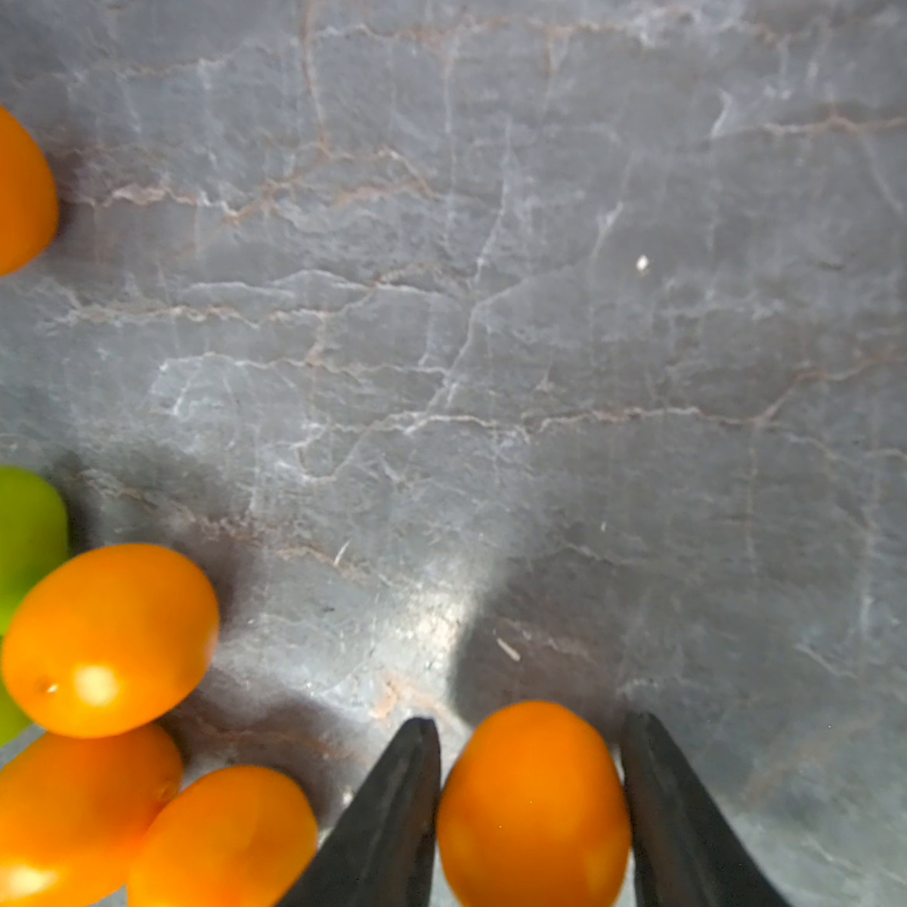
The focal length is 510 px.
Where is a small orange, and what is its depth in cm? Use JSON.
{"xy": [229, 848], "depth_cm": 9.4}
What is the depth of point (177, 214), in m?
0.10
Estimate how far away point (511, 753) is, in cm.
8.3
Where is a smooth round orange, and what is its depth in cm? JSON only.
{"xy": [108, 647], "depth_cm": 8.7}
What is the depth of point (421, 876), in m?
0.08
